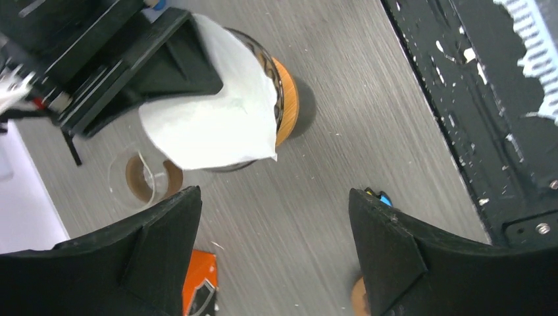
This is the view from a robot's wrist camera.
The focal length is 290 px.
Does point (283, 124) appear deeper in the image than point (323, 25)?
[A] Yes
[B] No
[B] No
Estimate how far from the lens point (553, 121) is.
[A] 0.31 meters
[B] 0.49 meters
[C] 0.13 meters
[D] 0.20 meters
[A] 0.31 meters
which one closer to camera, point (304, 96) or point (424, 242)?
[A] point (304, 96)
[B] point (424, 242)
[B] point (424, 242)
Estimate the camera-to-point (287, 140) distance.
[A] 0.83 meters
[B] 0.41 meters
[B] 0.41 meters
